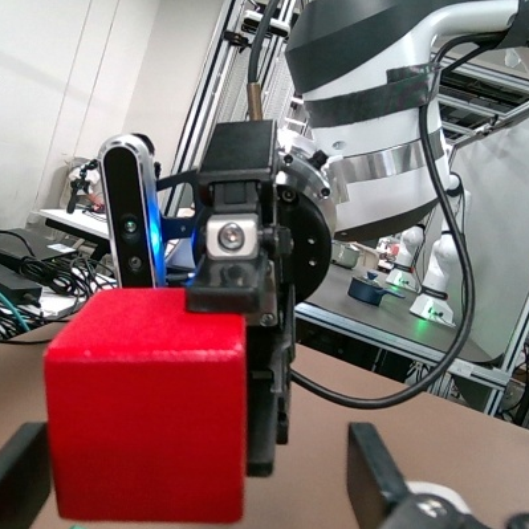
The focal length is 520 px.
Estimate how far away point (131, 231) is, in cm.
23.6
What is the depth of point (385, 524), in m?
0.102
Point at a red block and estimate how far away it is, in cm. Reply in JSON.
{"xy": [143, 373], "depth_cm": 12.3}
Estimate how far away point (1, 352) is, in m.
0.812
